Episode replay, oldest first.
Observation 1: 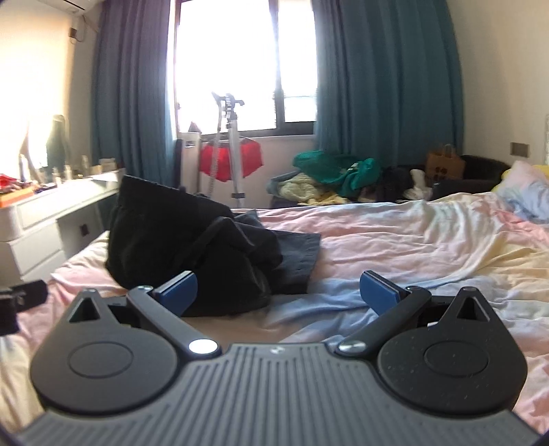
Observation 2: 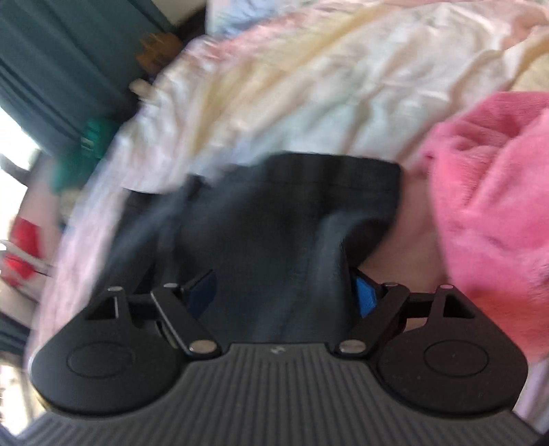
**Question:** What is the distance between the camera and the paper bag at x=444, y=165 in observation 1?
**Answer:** 1.530 m

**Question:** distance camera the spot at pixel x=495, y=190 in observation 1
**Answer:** 0.939 m

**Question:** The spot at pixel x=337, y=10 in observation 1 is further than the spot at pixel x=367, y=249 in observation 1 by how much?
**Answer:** 0.918 m

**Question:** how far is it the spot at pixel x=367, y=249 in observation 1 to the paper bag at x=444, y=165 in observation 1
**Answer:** 1.460 m

